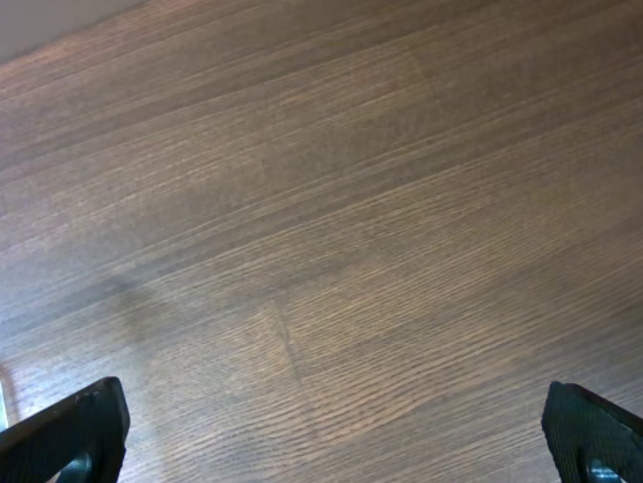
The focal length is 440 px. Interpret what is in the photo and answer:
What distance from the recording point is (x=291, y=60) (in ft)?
1.18

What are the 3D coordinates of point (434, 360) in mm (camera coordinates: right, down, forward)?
(74, 77, 279)

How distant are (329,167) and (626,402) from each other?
24.9 centimetres

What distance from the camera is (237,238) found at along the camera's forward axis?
31.9cm

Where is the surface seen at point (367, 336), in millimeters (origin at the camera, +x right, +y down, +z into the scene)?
(31, 63, 289)

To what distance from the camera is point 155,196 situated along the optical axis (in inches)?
13.21

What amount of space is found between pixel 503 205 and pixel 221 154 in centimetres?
21.2

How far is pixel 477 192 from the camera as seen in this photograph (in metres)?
0.31

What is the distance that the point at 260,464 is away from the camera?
27.4 cm

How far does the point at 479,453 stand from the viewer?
26.1 centimetres

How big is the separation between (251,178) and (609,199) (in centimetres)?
25.9

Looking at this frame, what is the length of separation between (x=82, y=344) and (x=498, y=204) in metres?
0.30

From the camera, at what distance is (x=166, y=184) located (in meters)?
0.34

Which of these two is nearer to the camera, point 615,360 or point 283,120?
point 615,360

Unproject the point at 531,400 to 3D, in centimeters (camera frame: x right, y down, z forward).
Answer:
(13.2, 9.9, 26.6)

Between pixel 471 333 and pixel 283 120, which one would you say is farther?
pixel 283 120

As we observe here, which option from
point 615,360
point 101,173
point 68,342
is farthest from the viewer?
point 101,173

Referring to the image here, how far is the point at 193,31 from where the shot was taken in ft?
1.24

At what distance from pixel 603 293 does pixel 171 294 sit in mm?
293

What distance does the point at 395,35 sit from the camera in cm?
35.4

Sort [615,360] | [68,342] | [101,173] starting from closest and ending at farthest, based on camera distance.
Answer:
[615,360]
[68,342]
[101,173]

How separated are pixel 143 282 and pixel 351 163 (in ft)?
0.56
